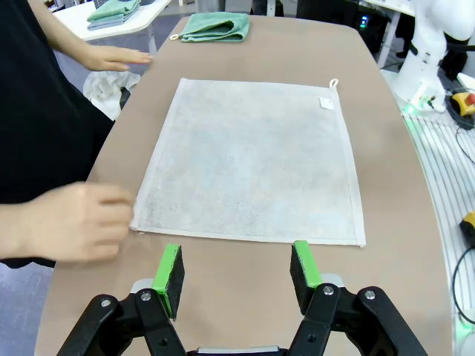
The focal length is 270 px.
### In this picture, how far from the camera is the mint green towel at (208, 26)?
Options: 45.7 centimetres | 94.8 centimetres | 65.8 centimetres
65.8 centimetres

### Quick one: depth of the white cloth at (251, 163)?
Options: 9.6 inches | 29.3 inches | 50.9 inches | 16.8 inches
16.8 inches

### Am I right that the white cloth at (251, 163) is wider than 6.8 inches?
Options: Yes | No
Yes

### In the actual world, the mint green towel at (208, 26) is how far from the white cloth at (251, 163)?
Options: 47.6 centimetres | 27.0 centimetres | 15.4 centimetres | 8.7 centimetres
47.6 centimetres

